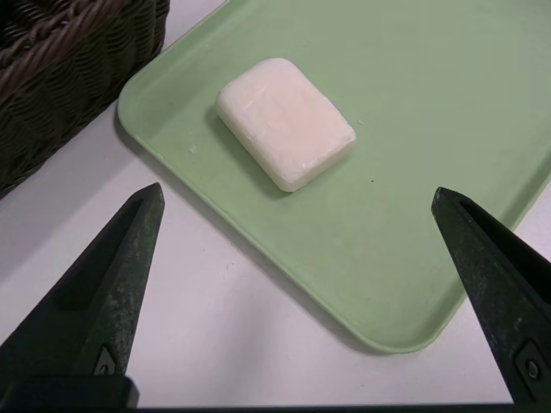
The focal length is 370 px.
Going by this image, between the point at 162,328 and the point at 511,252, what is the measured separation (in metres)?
0.193

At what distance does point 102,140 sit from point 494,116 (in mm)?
287

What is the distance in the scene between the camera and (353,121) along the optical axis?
27.0 centimetres

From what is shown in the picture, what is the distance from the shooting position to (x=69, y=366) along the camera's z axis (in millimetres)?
62

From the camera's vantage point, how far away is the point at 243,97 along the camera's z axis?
0.244 m

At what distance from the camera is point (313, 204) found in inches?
9.75

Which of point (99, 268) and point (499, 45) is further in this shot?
point (499, 45)

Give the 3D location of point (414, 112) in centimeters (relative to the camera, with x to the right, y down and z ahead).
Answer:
(10.2, -6.9, 27.2)

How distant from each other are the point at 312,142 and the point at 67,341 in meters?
0.191

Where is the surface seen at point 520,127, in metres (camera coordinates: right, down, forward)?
(0.178, -0.057, 0.267)

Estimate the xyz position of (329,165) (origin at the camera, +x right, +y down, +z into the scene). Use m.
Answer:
(0.035, -0.027, 0.244)

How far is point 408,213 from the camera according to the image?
0.806 feet

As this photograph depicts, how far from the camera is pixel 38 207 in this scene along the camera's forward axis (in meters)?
0.250

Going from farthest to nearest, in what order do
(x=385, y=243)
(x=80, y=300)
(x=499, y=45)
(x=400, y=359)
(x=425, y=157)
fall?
1. (x=499, y=45)
2. (x=425, y=157)
3. (x=385, y=243)
4. (x=400, y=359)
5. (x=80, y=300)

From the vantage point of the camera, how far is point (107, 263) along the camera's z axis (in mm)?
85

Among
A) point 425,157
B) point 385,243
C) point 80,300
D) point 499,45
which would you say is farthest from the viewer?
point 499,45

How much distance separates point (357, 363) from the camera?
0.215 m

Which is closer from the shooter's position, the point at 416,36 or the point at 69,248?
the point at 69,248

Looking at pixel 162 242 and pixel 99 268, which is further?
pixel 162 242

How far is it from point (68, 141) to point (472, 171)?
0.945 ft

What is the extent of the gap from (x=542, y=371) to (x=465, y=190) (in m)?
0.197

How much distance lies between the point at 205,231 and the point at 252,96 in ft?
0.310

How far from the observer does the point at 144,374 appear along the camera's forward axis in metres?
0.214
